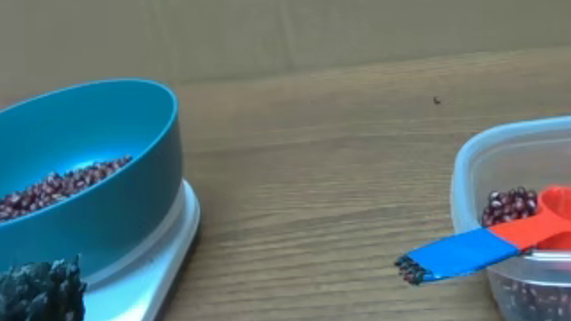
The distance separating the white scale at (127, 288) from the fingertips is 296 millimeters.
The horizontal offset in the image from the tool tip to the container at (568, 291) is 90 millimeters to the right.
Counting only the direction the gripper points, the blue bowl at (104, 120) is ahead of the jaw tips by 303 millimeters.
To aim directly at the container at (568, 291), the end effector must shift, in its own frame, down.
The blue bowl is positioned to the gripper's left.
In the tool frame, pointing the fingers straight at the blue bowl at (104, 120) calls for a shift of 193 millimeters to the left and 132 millimeters down.
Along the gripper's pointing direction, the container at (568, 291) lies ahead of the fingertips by 123 millimeters.
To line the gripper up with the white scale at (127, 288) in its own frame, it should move 140 millimeters to the left and 182 millimeters down.
